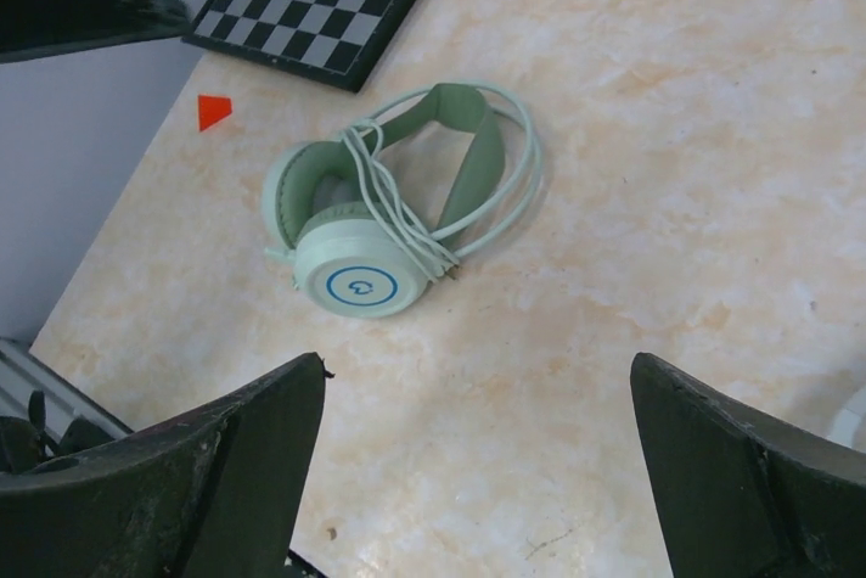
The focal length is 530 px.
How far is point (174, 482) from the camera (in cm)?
7.6
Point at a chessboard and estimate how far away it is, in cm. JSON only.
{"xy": [314, 35], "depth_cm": 56.4}
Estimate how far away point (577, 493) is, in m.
0.345
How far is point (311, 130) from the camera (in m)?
0.547
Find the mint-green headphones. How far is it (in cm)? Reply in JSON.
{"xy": [364, 252], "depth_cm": 36.0}
